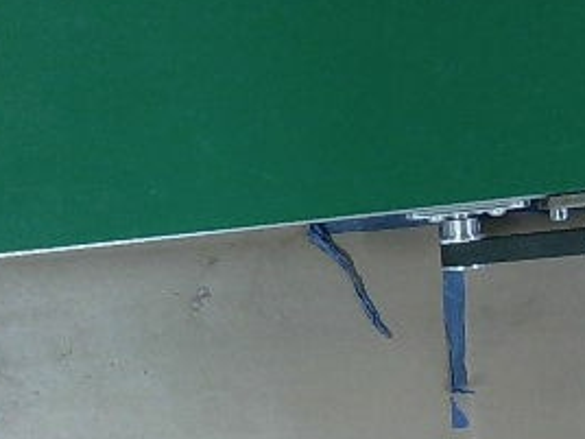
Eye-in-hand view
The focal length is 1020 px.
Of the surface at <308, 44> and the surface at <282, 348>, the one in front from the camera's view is the surface at <308, 44>.
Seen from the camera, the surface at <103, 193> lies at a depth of 0.41 m.
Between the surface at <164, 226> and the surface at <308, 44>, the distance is 0.09 m.
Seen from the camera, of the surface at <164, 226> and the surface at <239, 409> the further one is the surface at <239, 409>.
